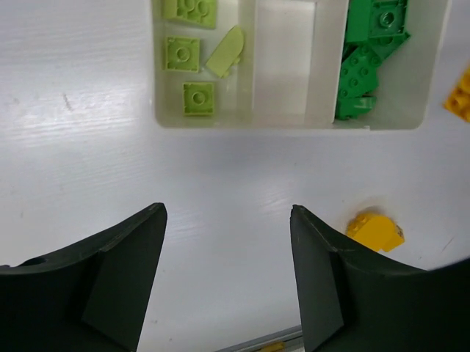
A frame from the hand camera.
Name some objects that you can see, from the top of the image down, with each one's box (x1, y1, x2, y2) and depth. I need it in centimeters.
1. white divided plastic box: [153, 0, 452, 130]; 33.0 cm
2. lime green toy brick: [369, 0, 408, 38]; 27.5 cm
3. lime green toy brick: [345, 0, 372, 43]; 26.9 cm
4. lime green toy brick: [206, 26, 245, 78]; 27.7 cm
5. lime green toy brick: [369, 32, 411, 60]; 29.8 cm
6. lime green toy brick: [165, 37, 200, 73]; 28.0 cm
7. lime green toy brick: [338, 43, 383, 99]; 31.1 cm
8. lime green toy brick: [183, 82, 214, 116]; 29.8 cm
9. lime green toy brick: [336, 96, 377, 120]; 32.6 cm
10. yellow toy brick: [347, 212, 405, 252]; 38.4 cm

